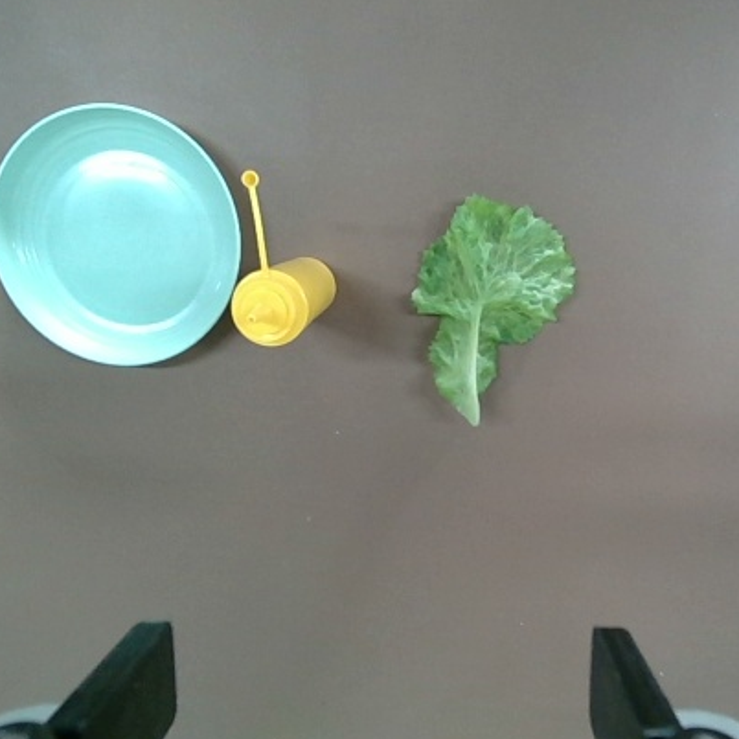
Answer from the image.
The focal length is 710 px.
In your own frame, how far and which ways do you need to move to touch the green lettuce leaf at pixel (495,280)?
right by 6.0 cm, then up by 9.5 cm, then forward by 40.1 cm
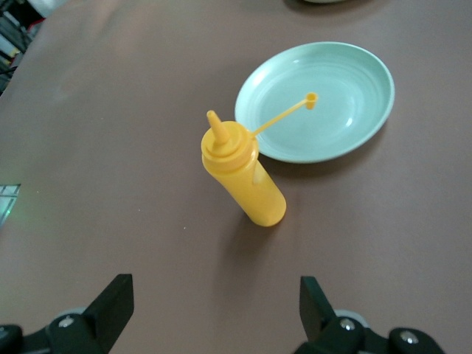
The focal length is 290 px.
In your own frame, how far and which ways do you need to move to touch the yellow squeeze bottle at pixel (230,147)?
right by 0.6 cm, then up by 7.6 cm, then forward by 4.7 cm
